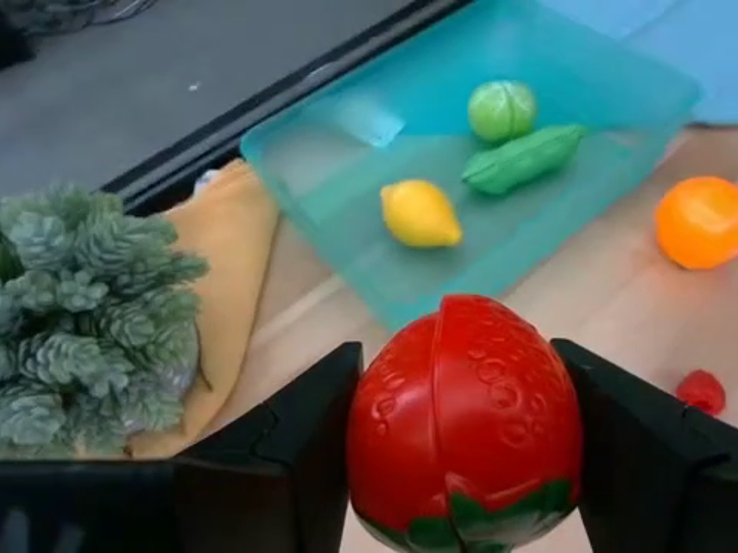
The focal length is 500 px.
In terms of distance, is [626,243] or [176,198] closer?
[626,243]

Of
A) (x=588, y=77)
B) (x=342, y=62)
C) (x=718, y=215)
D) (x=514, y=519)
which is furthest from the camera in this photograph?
(x=342, y=62)

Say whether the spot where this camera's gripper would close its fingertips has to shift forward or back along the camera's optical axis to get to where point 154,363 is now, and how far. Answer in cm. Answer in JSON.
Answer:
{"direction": "forward", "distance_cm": 11.5}

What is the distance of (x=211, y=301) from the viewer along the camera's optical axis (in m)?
0.323

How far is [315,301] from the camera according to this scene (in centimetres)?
33.9

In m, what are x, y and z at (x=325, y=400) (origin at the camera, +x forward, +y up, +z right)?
(0.078, -0.019, -0.007)

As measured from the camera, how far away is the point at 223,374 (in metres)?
0.297

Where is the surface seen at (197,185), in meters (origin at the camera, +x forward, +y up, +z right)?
(0.383, 0.069, -0.128)

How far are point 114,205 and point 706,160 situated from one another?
0.400 metres

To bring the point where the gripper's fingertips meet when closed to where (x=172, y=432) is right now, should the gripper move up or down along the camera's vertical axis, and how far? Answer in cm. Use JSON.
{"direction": "down", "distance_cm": 6.6}

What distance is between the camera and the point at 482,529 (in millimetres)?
73

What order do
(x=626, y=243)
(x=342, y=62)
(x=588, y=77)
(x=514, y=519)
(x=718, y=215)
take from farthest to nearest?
(x=342, y=62) → (x=588, y=77) → (x=626, y=243) → (x=718, y=215) → (x=514, y=519)

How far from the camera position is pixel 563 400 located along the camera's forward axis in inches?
3.08

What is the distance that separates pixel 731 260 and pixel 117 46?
2222 millimetres

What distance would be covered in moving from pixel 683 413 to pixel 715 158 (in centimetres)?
37.8

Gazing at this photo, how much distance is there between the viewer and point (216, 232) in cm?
34.8

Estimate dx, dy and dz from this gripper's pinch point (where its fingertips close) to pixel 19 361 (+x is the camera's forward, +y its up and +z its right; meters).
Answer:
(0.086, -0.012, -0.149)

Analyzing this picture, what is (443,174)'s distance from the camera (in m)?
0.386

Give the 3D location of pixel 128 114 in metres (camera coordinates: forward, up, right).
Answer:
(1.731, 0.549, -0.812)

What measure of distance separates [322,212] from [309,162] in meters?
0.046

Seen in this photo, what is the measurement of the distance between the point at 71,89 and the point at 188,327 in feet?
6.582

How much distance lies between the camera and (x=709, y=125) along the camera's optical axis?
14.86 inches

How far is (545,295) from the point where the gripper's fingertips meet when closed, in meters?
0.231

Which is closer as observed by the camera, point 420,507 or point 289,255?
point 420,507

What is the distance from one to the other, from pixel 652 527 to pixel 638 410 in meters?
0.017

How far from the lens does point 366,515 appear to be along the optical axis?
80 millimetres
